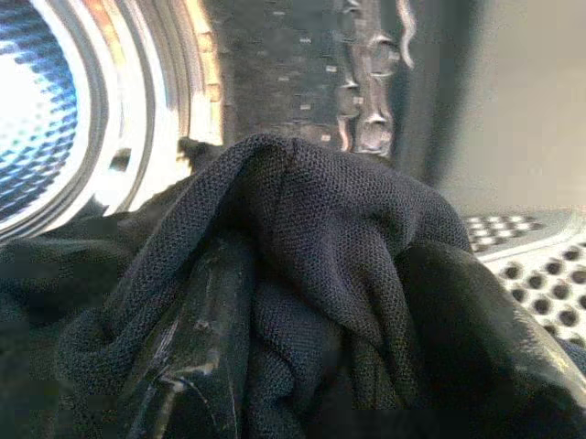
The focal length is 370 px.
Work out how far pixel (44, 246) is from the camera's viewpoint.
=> around 0.107 metres
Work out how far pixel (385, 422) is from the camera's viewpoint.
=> around 0.073 metres
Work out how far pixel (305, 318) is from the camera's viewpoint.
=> around 0.079 metres
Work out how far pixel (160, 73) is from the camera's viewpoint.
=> around 0.460 metres
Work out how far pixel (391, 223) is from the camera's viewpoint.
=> around 0.082 metres
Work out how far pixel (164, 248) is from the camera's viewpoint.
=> around 0.073 metres
